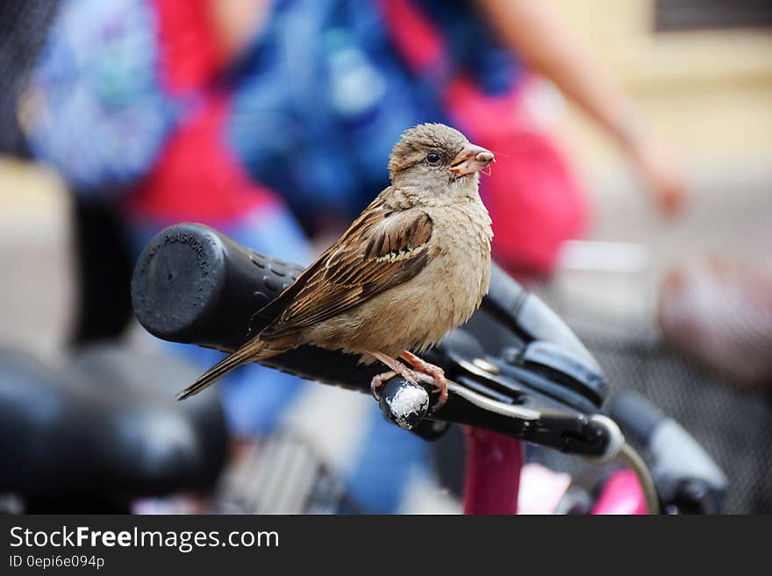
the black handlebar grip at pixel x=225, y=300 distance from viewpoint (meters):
0.569
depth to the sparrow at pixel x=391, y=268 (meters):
0.590
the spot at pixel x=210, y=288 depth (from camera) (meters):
0.562
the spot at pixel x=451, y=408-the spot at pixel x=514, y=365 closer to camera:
spot at pixel x=451, y=408
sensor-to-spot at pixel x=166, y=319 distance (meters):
0.558
